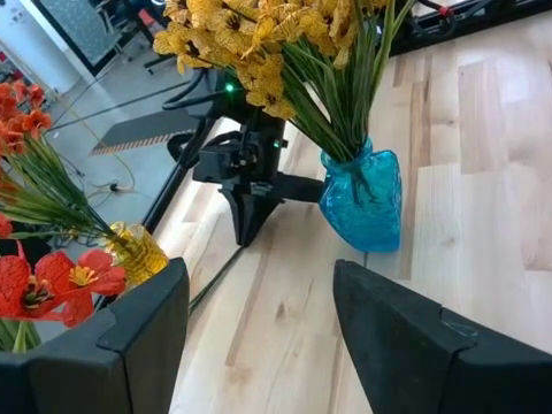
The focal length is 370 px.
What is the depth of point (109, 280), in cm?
16.7
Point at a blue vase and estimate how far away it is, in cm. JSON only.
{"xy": [361, 190], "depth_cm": 33.6}
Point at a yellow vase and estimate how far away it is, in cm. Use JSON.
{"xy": [142, 258], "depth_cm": 51.2}
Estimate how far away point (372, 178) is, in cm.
33.3
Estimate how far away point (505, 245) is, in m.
0.33
